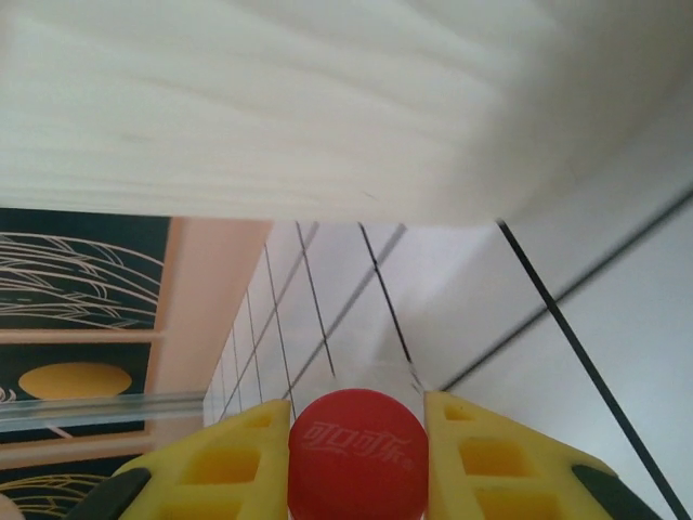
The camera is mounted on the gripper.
Question: What's the distance to the point at (519, 174) from the camera position?
Answer: ~15.4 cm

Question: Need the closer of the point at (393, 242) and the point at (256, 334) to the camera.
Answer: the point at (393, 242)

Question: How far does the camera sit from the point at (287, 224)?
Answer: ~47.3 cm

Question: Say whether the point at (682, 250) is located less than 5 cm from the camera that shot this. (yes/no)
Answer: no

